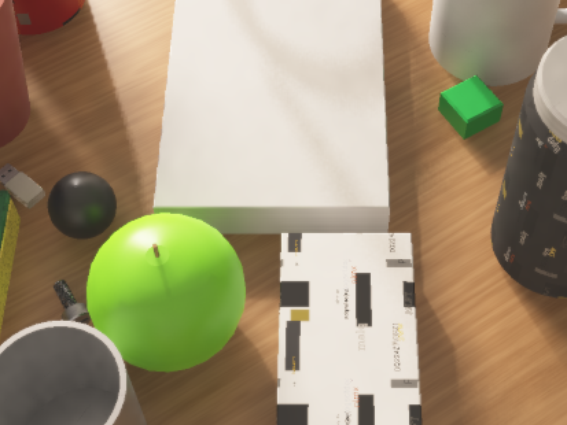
[request] Can you tell how far the box at pixel 276,93 is from the camera (metres)? Digits only.
[reply] 0.643
[request] Distance from the spot at pixel 260,128 to the plug at pixel 19,185 (metres)? Digits only.
[reply] 0.151
[request] How far does the spot at pixel 324,80 sit from the spot at pixel 375,154 (metres)? Digits only.
[reply] 0.064
[request] How far off is the spot at pixel 291,140 from whoever took this picture (metres)? Digits only.
[reply] 0.624
[request] How far does the plug at pixel 19,185 lie from the point of view of this shot (metres)? Digits only.
[reply] 0.639
